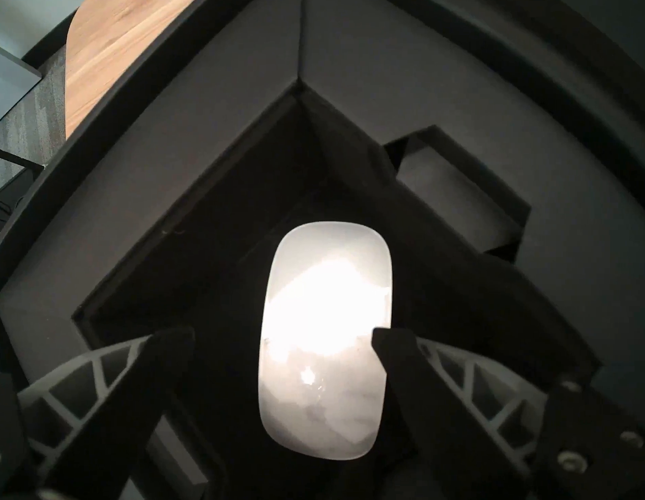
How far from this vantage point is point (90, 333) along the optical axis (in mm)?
114

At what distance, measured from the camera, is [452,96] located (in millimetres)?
96

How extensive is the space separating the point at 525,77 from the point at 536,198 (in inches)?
1.38

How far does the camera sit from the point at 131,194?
11.4cm

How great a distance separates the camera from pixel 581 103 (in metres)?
0.083

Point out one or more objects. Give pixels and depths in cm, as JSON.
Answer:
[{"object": "mouse", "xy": [324, 341], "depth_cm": 14.6}]

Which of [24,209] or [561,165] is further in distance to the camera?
[24,209]

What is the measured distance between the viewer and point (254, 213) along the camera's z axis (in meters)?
0.153

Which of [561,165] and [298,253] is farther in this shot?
[298,253]

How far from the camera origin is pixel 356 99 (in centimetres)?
10.2

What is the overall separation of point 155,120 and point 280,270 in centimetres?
8.4

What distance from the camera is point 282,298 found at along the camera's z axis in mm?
154

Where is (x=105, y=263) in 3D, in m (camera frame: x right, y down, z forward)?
(-0.081, 0.005, 0.113)

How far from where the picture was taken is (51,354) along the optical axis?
112 millimetres

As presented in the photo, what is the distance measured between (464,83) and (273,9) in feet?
0.238

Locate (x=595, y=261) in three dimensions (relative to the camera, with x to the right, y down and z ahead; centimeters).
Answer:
(7.4, 0.3, 8.5)

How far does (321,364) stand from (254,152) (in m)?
0.094

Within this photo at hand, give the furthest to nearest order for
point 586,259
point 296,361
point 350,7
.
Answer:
point 296,361 → point 350,7 → point 586,259
